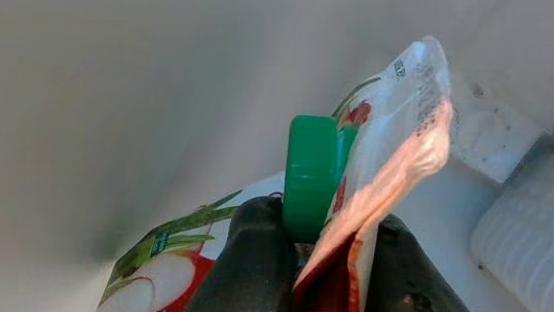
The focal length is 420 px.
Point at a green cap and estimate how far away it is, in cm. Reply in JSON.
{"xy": [310, 175], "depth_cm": 7.8}
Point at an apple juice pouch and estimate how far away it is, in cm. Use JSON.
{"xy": [364, 233], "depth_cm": 6.3}
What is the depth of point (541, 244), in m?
0.224
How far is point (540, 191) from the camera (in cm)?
24.9
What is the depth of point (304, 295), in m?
0.068
